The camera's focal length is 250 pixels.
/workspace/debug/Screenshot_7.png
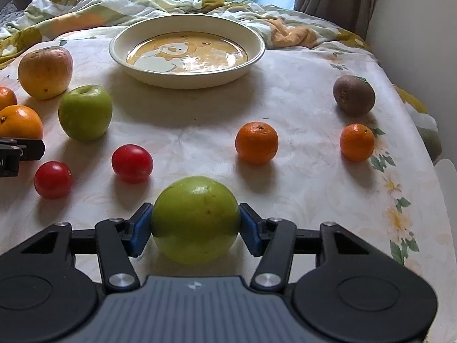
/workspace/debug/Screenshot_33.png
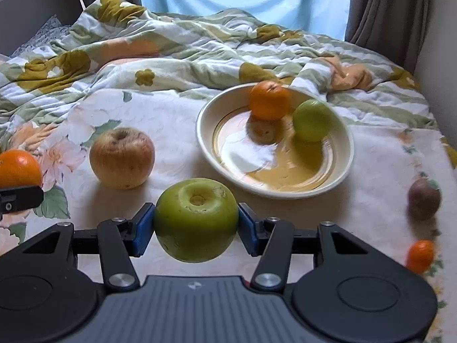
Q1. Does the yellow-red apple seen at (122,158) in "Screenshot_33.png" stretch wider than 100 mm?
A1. no

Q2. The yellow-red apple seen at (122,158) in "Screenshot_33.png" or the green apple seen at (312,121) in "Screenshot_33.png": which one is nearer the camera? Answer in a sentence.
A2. Of the yellow-red apple seen at (122,158) in "Screenshot_33.png" and the green apple seen at (312,121) in "Screenshot_33.png", the lower depth value goes to the yellow-red apple.

